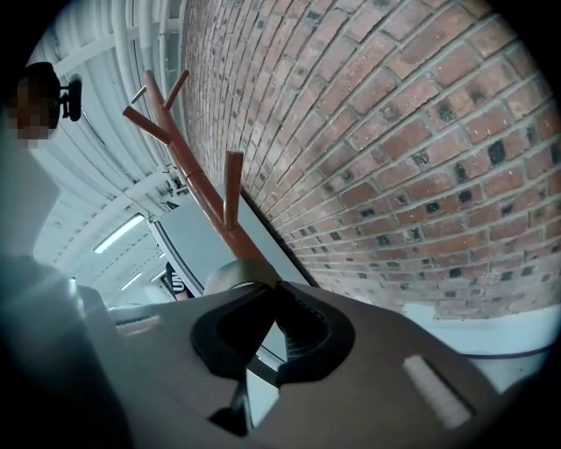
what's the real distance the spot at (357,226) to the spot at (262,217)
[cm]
About 63.9 cm.

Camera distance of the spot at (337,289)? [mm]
About 744 mm.

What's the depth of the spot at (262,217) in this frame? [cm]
About 91.2 cm.

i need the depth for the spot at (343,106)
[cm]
About 23.0 cm.

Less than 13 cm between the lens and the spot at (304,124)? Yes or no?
No.

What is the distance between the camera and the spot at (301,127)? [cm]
About 34.0 cm.

